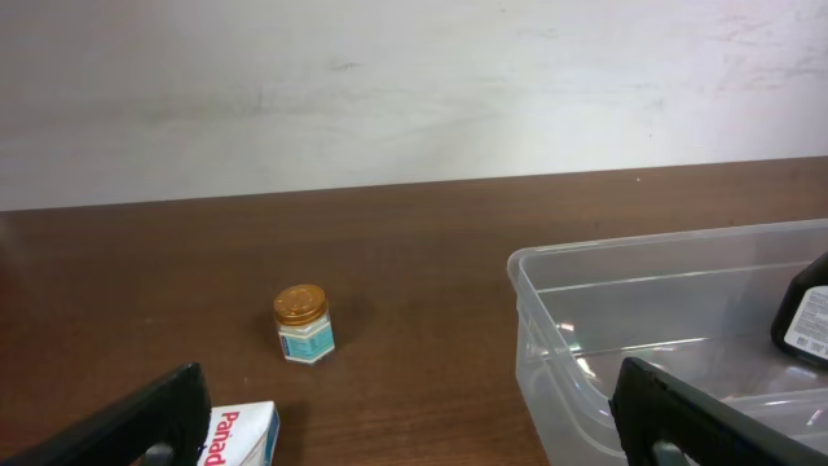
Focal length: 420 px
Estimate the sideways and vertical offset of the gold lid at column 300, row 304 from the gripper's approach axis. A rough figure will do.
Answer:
Left by 0.08 m, down by 0.11 m.
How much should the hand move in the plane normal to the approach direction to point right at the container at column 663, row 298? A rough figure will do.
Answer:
Right by 0.18 m, down by 0.10 m.
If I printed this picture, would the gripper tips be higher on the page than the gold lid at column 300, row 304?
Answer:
No.
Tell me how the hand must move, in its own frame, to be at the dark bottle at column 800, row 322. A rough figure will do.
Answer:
Right by 0.27 m, down by 0.12 m, forward by 0.17 m.
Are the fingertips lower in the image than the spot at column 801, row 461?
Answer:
No.
